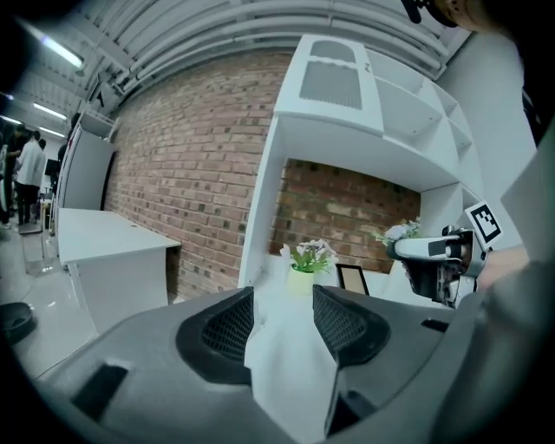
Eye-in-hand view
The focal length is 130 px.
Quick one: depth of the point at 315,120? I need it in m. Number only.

0.290

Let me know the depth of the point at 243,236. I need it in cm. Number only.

61.6

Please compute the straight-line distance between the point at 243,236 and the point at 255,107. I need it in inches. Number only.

29.5

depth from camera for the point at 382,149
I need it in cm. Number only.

31.2

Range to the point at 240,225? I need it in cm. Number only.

61.8

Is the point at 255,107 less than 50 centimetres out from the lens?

No

